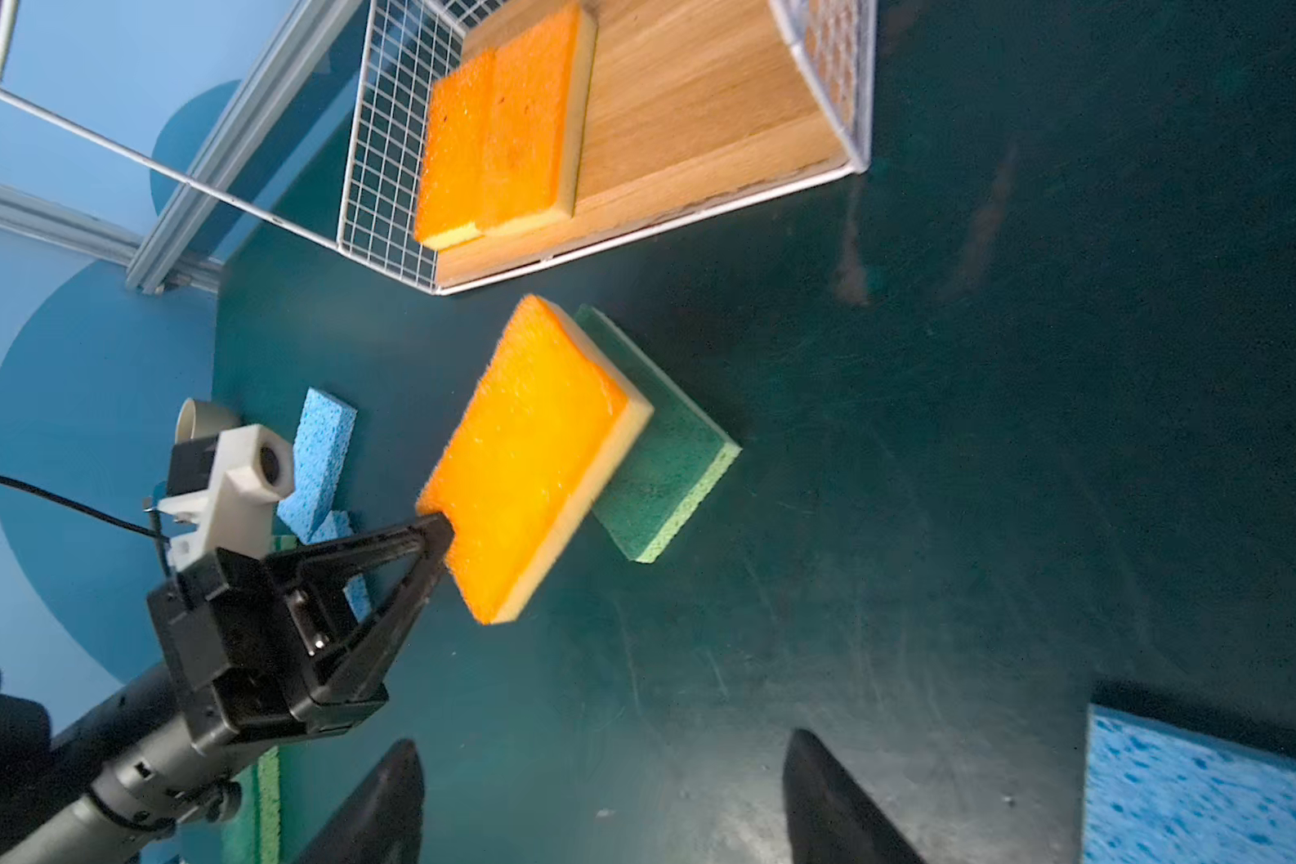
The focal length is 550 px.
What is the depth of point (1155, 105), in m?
0.177
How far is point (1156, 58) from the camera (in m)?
0.178
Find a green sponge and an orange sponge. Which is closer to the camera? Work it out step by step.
Green sponge: pixel (681, 454), depth ~ 25.1 cm
Orange sponge: pixel (556, 417), depth ~ 21.0 cm
Depths: 21.0 < 25.1
Closer: orange sponge
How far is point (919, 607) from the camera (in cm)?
20.2
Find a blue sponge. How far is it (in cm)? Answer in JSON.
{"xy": [328, 417], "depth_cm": 49.2}
